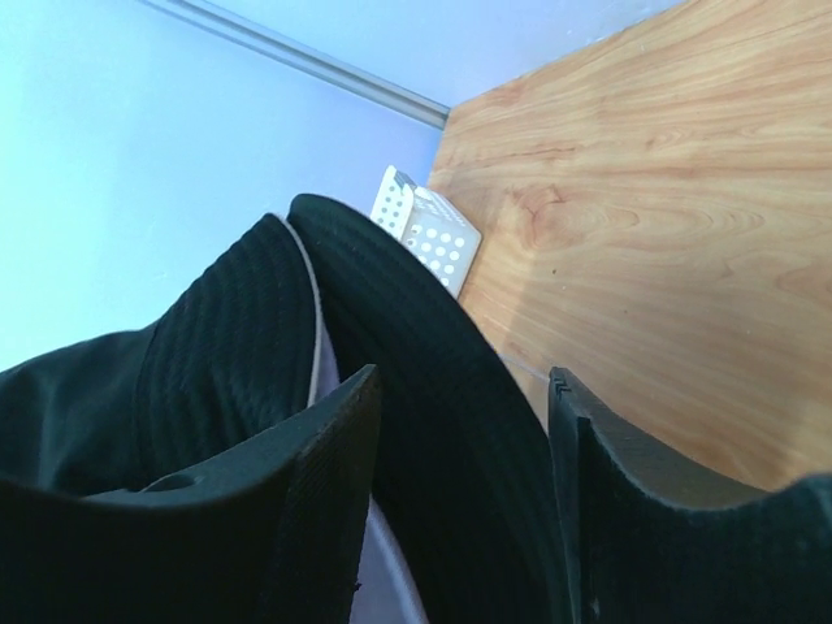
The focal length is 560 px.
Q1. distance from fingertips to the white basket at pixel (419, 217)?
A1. 17.3 inches

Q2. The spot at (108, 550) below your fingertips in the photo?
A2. yes

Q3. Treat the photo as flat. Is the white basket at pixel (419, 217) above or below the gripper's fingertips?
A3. above

